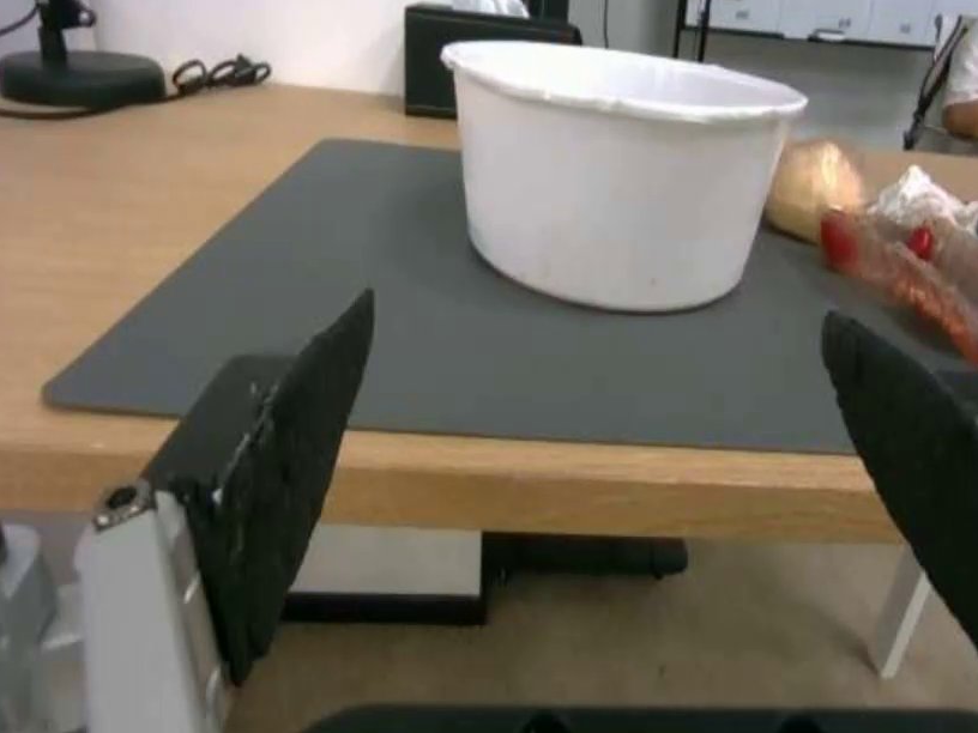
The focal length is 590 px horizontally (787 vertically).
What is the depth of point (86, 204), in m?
0.396
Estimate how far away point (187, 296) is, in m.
0.309
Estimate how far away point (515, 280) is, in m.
0.355
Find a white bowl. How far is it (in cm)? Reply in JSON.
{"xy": [619, 171], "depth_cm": 30.2}
